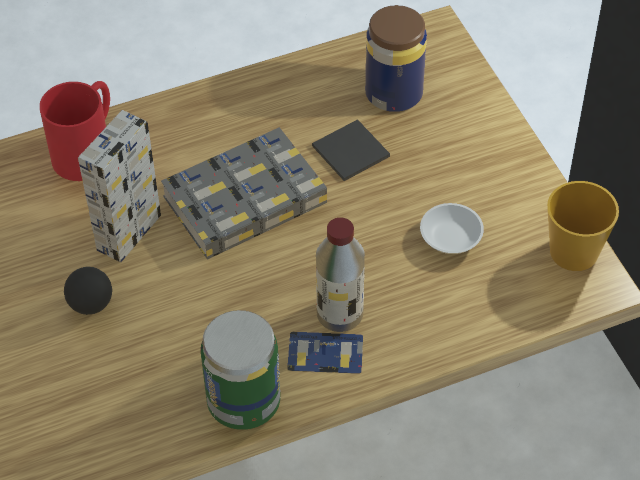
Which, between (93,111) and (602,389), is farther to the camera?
(602,389)

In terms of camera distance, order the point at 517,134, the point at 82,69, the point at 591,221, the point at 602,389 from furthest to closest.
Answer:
the point at 82,69, the point at 602,389, the point at 517,134, the point at 591,221

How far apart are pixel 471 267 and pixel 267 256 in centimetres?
24.9

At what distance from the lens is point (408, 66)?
1951 millimetres

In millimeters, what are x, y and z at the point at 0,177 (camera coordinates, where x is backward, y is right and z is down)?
(-1958, -407, -80)

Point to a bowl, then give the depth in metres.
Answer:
(451, 228), 1.897 metres

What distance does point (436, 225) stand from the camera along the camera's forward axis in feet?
6.23

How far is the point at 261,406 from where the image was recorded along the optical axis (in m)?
1.70

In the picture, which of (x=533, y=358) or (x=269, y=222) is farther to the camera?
(x=533, y=358)

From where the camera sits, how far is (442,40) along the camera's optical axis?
2.10m

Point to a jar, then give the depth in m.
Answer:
(241, 369), 1.631 m

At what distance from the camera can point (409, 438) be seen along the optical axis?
2.55 m

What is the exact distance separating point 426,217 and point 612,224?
0.23 metres

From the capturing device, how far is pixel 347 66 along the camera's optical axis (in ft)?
6.80

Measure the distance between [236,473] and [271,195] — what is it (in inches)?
30.00

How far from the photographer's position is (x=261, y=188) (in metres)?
1.91

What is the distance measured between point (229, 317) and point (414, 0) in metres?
1.66

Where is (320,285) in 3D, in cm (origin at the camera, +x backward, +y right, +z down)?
(-175.5, 0.1, 5.2)

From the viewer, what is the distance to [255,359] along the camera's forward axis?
1637 mm
